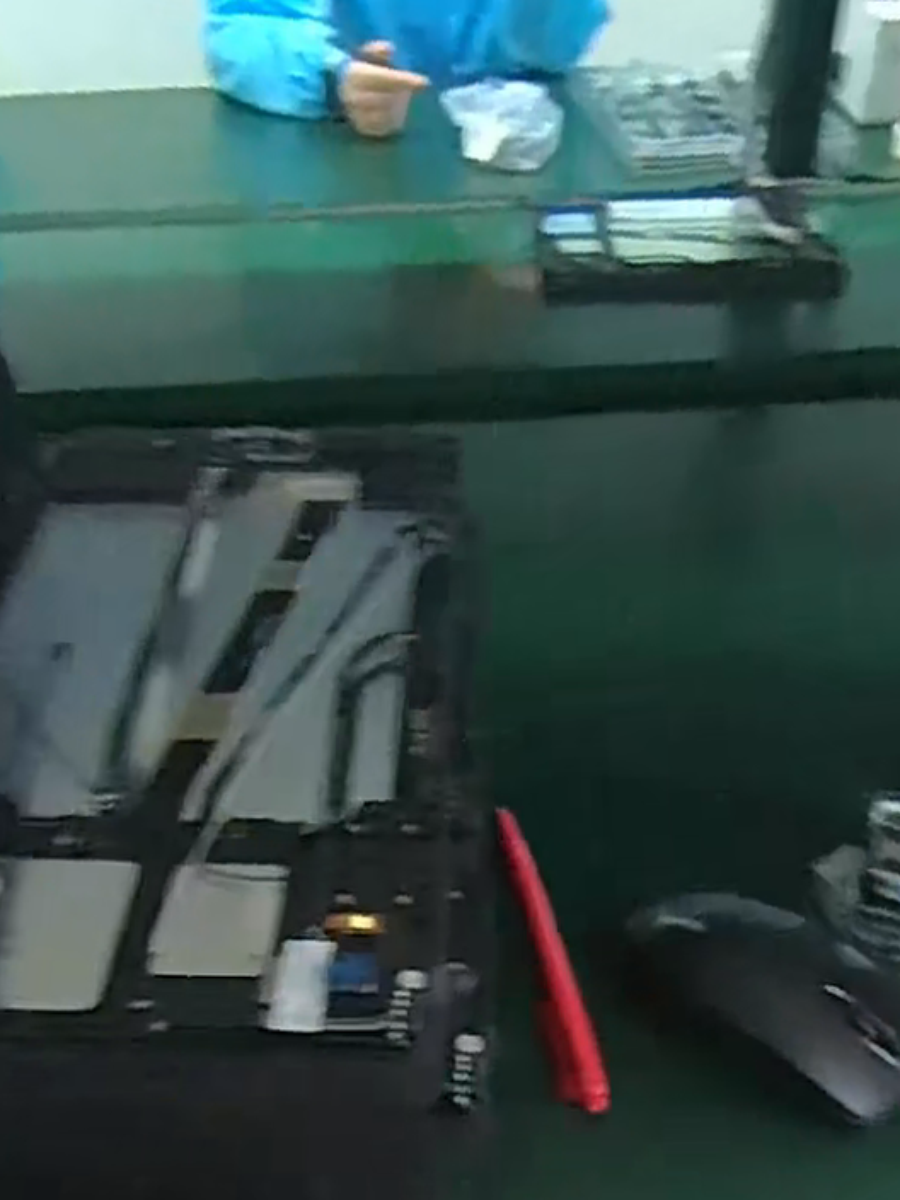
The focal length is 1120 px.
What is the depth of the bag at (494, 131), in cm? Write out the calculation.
Opposite edges: (445, 111), (563, 111)
Actual size ~ 11.6 cm
Apparent size = 563 - 445 = 118 px
Depth = focal length * actual size / apparent size = 1120 * 11.6 / 118 = 110.1 cm
